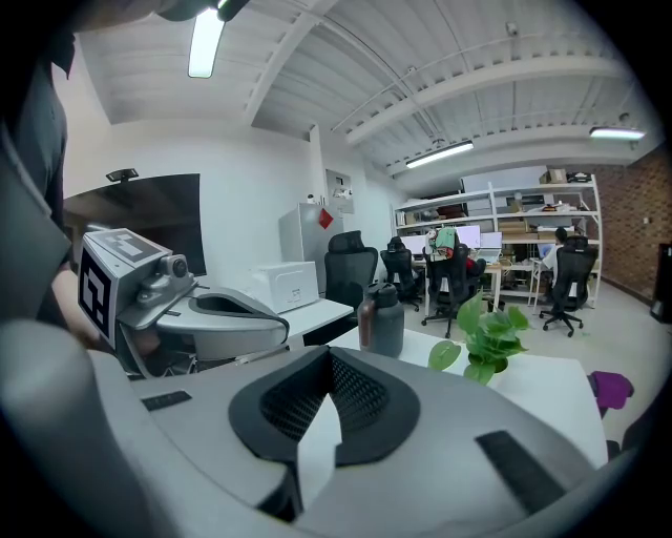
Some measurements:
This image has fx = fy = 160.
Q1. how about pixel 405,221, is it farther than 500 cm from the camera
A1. no

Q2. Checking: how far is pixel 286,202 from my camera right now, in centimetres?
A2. 176 cm

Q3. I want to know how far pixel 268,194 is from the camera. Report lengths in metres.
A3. 1.62 m

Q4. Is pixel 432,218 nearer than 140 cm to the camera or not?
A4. no

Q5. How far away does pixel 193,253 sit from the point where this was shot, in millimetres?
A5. 828 mm

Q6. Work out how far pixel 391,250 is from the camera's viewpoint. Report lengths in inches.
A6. 89 in

